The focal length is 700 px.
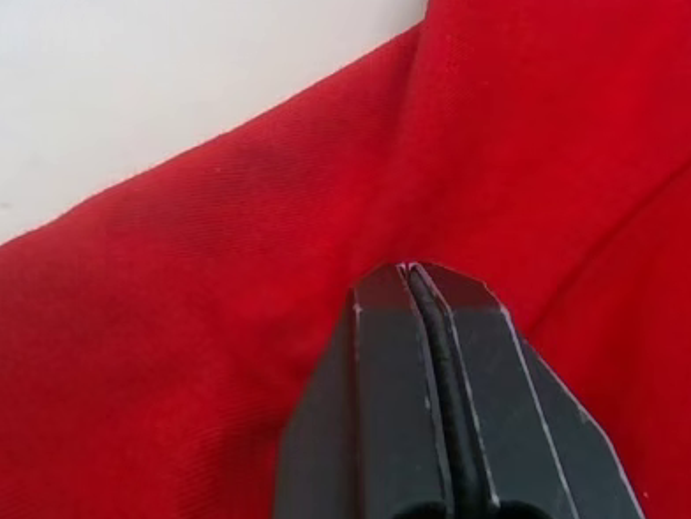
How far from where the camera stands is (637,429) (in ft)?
0.279

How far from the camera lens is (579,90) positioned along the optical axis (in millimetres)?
115

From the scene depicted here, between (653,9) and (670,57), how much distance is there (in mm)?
12

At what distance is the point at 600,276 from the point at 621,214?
0.038 feet

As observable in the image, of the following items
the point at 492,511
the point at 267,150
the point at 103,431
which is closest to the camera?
the point at 492,511

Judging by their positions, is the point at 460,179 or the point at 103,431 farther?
the point at 460,179

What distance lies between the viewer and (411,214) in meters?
0.101

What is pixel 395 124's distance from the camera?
10.7 cm

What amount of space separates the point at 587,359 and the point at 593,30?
0.202ft

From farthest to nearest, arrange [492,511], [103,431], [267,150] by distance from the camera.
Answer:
1. [267,150]
2. [103,431]
3. [492,511]

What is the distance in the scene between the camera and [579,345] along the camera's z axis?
0.093 m

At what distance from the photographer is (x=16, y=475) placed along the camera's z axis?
0.074 meters

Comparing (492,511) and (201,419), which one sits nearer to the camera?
(492,511)

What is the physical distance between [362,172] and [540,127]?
0.030m

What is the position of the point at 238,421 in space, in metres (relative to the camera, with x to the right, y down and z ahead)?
(-0.012, 0.019, 0.081)

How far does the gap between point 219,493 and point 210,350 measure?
0.061 feet

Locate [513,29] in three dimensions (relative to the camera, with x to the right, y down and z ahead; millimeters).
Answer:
(28, -39, 116)

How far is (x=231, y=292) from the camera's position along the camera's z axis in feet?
0.303

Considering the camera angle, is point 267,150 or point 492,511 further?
point 267,150

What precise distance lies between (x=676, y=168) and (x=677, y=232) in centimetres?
1.2

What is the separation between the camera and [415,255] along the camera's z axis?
0.325ft

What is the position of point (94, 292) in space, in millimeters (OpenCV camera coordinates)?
(-32, 4, 87)

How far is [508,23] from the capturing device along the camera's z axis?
0.381 feet
